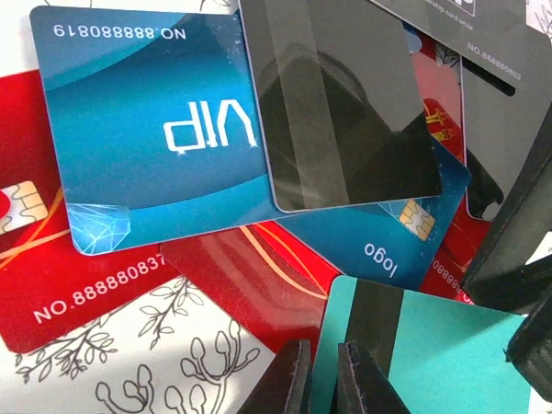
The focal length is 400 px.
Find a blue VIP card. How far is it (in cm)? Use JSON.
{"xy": [379, 239], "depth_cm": 10.9}
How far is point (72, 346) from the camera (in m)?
0.080
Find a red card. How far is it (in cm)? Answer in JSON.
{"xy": [49, 287], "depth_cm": 7.9}
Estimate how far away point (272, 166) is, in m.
0.098
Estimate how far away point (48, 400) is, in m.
0.077
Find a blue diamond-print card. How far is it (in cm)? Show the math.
Location: (146, 74)
Opposite edges: (52, 134), (253, 93)
Apparent size = √((253 - 52)² + (134 - 93)²) = 205 px
Physical size ≈ 4.5 cm
Distance = focal length × physical size / apparent size = 400 × 4.5 / 205 = 8.8 cm
